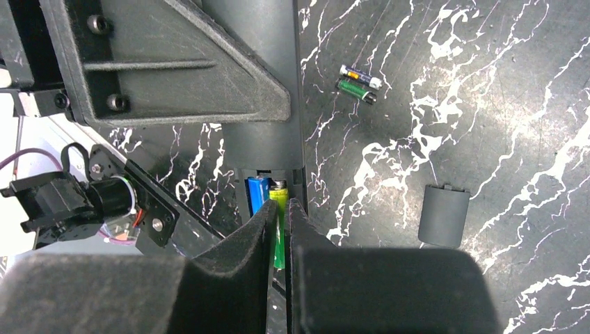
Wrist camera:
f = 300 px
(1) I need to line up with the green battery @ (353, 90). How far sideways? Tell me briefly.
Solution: Estimate: 6.6 cm right.
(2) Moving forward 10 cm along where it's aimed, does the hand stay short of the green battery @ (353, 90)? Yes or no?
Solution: Yes
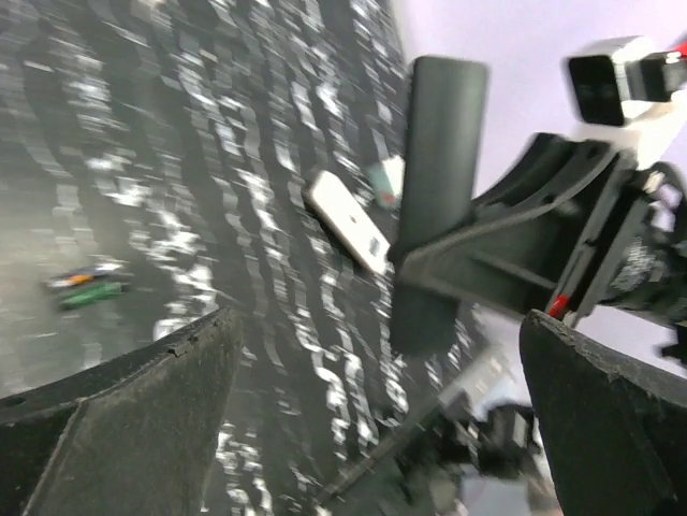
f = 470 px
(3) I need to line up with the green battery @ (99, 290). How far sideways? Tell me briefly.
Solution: Estimate: 19.7 cm left.
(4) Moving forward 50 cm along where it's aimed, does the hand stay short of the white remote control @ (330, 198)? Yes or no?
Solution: No
